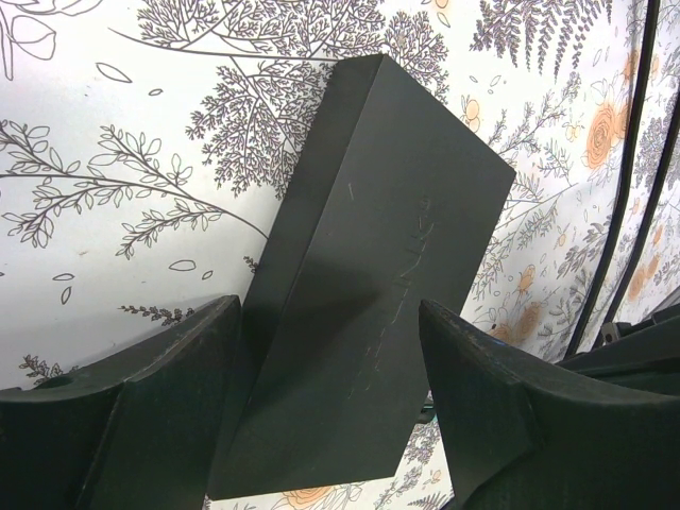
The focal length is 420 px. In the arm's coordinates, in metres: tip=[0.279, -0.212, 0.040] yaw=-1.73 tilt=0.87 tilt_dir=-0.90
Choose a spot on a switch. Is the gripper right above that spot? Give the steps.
Switch: at (372, 267)
Going straight down, the gripper lands at: (327, 309)
Error right in the image ≈ 0.017 m
Error up in the image ≈ 0.014 m
Image right, in the arm's axes = (cos(yaw), sin(yaw)) = (cos(-1.73), sin(-1.73)) = (-0.159, -0.987)
Image up, in the arm's axes = (-sin(yaw), cos(yaw)) = (0.987, -0.159)
Move = error right × image right + error up × image up = 0.017 × (-0.159, -0.987) + 0.014 × (0.987, -0.159) = (0.011, -0.019) m
Goal = tip + move = (0.279, -0.212) + (0.011, -0.019) = (0.290, -0.231) m
Length of the move = √(0.011² + (-0.019)²) = 0.022 m
Lined up (within 0.02 m)? 0.022 ≥ 0.02, so no
